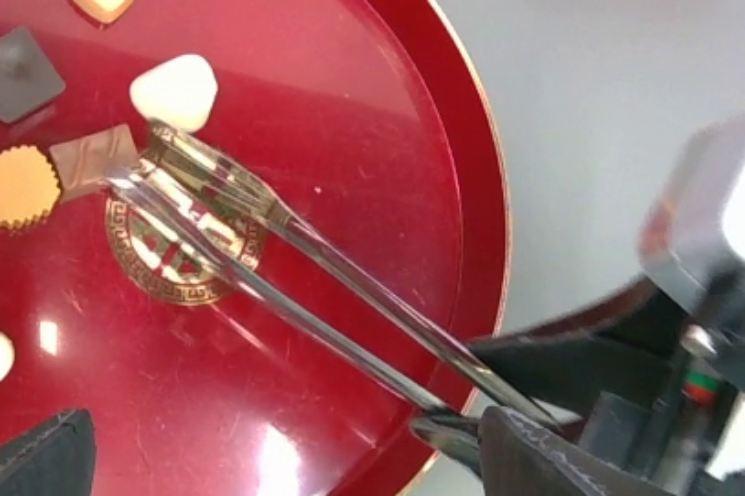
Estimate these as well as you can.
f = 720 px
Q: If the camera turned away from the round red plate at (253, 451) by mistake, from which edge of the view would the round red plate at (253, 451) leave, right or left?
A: left
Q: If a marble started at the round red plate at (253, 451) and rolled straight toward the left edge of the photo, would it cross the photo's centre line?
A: no
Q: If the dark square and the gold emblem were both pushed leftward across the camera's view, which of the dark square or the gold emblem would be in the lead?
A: the dark square
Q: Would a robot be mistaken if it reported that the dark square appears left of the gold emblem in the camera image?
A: no
